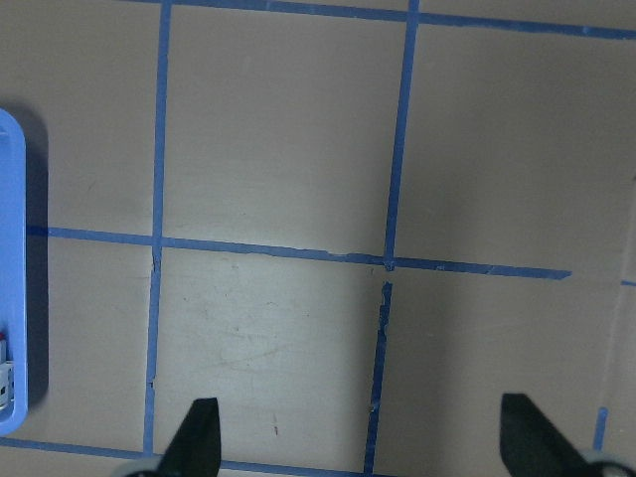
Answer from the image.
The scene depth at the point at (49, 359) is 19.2 inches.
The range from the camera to the point at (297, 303) is 18.8 inches.
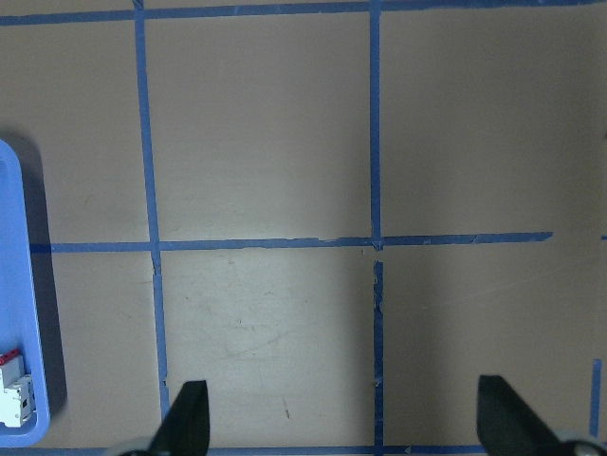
The scene depth at the point at (513, 410) is 4.6 inches.
The range from the camera to the point at (515, 427) is 4.4 inches.
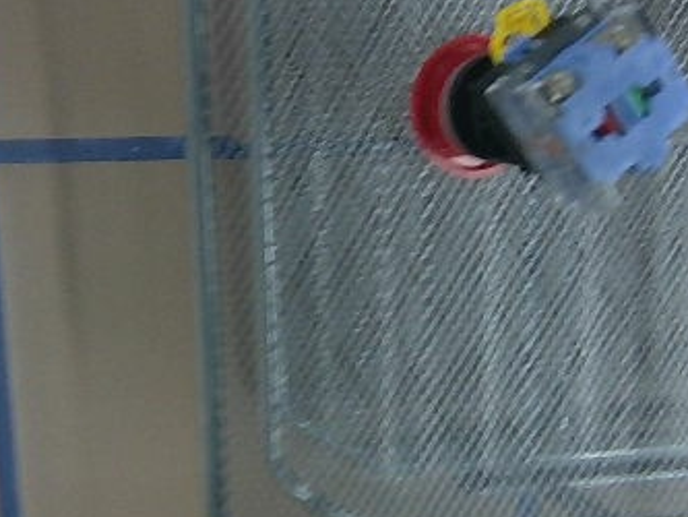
The scene depth at the point at (58, 71) is 15.7 inches.
The range from the camera to the point at (542, 387) is 16.8 inches.
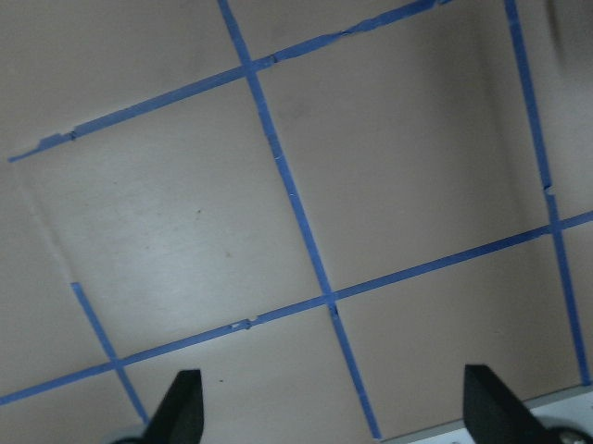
The scene depth at the point at (357, 323) is 19.7 inches.
The range from the camera to the point at (526, 347) is 18.3 inches.
